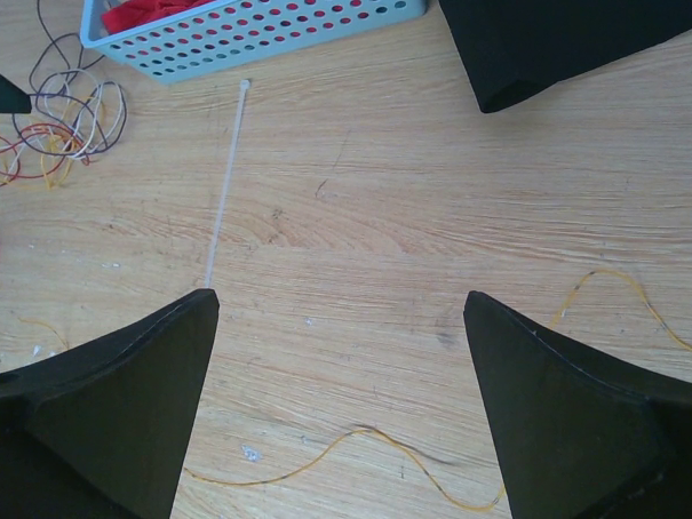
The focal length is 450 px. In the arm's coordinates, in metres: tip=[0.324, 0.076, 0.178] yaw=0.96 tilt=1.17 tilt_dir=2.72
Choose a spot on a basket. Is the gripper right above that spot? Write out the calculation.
Basket: at (309, 7)
Going straight down, the gripper lands at: (454, 330)
Error right in the picture ~ -0.079 m
Error up in the picture ~ 0.235 m
Picture right, in the arm's axes = (cos(yaw), sin(yaw)) = (cos(0.96), sin(0.96)) = (0.574, 0.819)
Picture up, in the arm's axes = (-sin(yaw), cos(yaw)) = (-0.819, 0.574)
Move = error right * picture right + error up * picture up = -0.079 * (0.574, 0.819) + 0.235 * (-0.819, 0.574) = (-0.238, 0.070) m
Target = tip + move = (0.324, 0.076) + (-0.238, 0.070) = (0.086, 0.146) m
Distance to move = sqrt((-0.238)**2 + 0.070**2) = 0.248 m
Lined up (within 0.02 m)? 0.248 >= 0.02, so no
